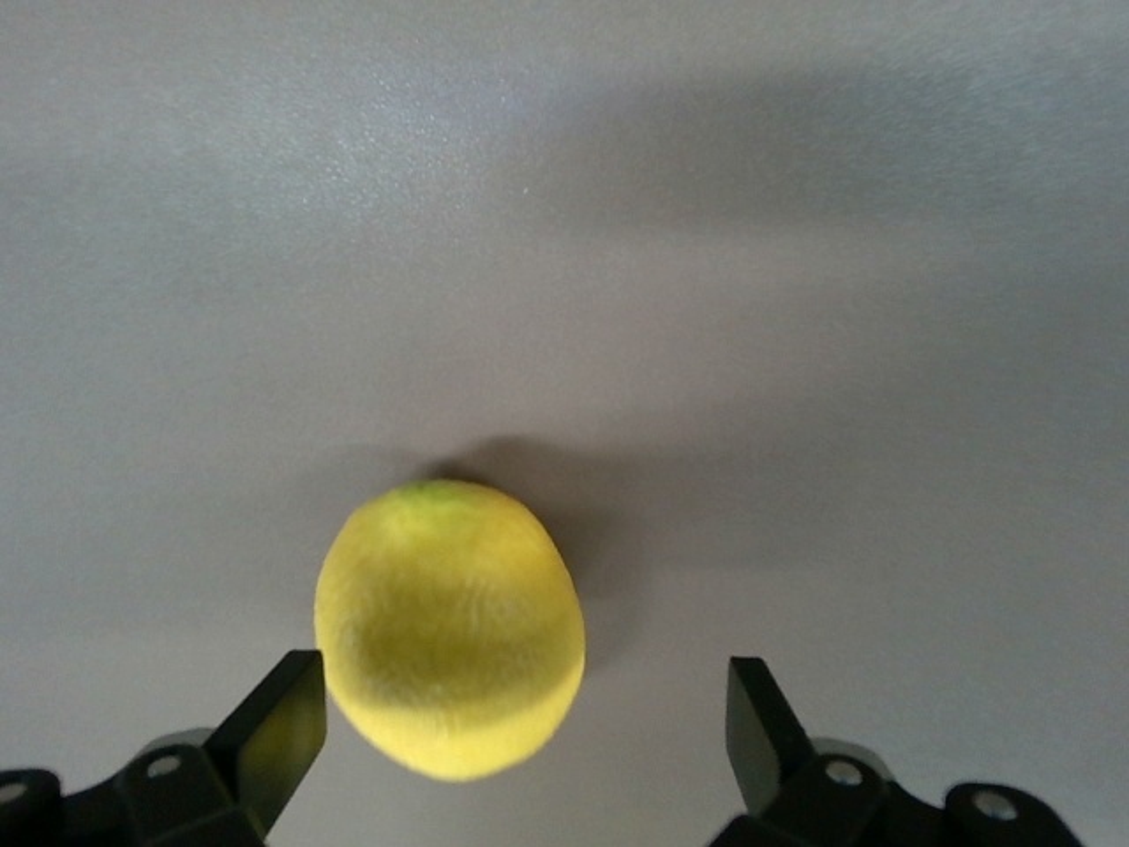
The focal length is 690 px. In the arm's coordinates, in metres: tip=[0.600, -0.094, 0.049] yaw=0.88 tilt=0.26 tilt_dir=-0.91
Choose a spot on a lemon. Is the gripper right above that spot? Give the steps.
Lemon: at (448, 625)
Where the gripper would land: (527, 689)
Offset right in the image ≈ -0.017 m
Offset up in the image ≈ 0.020 m
Image right, in the arm's axes = (cos(yaw), sin(yaw)) = (cos(0.88), sin(0.88)) = (0.637, 0.771)
Image up, in the arm's axes = (-sin(yaw), cos(yaw)) = (-0.771, 0.637)
Move = offset right × image right + offset up × image up = -0.017 × (0.637, 0.771) + 0.020 × (-0.771, 0.637) = (-0.026, 0.000) m
New position = tip + move = (0.600, -0.094) + (-0.026, 0.000) = (0.574, -0.094) m
Distance to move = √((-0.026)² + 0.000²) = 0.026 m
Lined up (within 0.02 m)? 0.026 ≥ 0.02, so no
